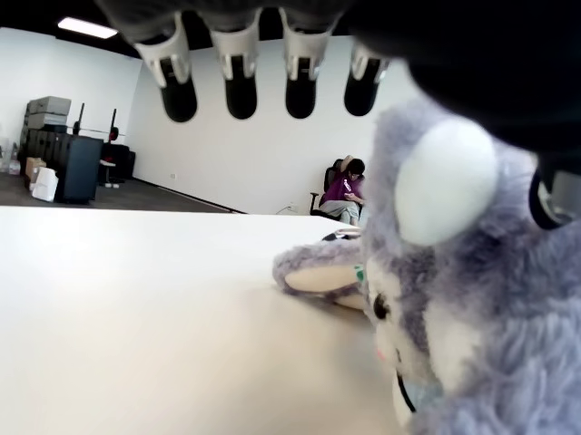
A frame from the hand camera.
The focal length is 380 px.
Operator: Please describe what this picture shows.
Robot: Dark robotic fingers extend over a white table where a fluffy purple-grey plush toy lies, while a person in a purple top sits in a chair in the background of a white-walled room.
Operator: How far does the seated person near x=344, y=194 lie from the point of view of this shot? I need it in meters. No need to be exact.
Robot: 3.7m.
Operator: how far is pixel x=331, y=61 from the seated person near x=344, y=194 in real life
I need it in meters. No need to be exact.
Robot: 1.7m.
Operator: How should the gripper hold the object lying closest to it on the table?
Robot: Gently, by its soft body.
